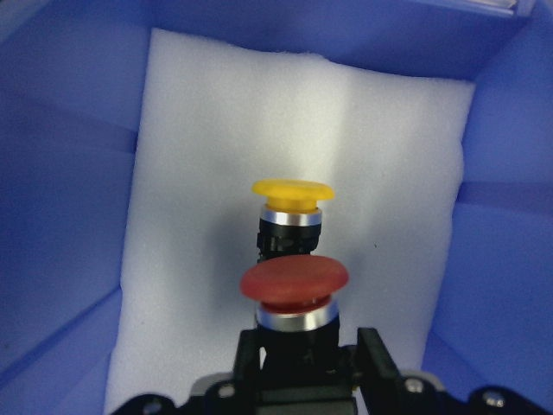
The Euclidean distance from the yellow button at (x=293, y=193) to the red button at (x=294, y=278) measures 1.6 inches.
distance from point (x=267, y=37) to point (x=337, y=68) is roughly 1.5 inches
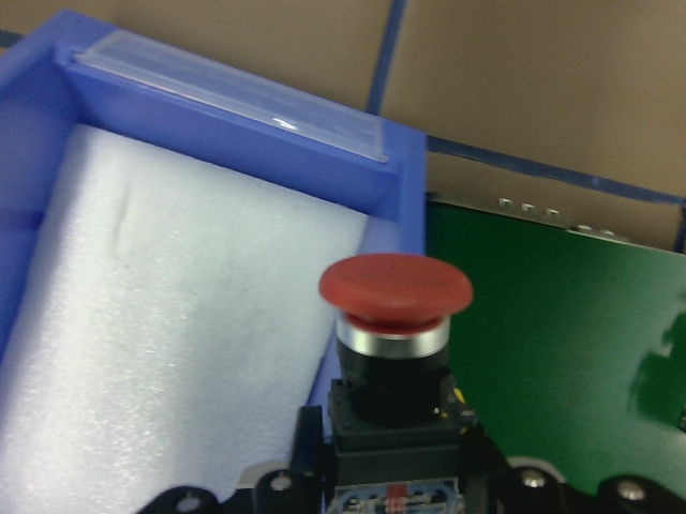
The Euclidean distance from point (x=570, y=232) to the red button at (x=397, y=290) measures 7.6 inches.
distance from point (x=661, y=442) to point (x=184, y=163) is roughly 12.6 inches
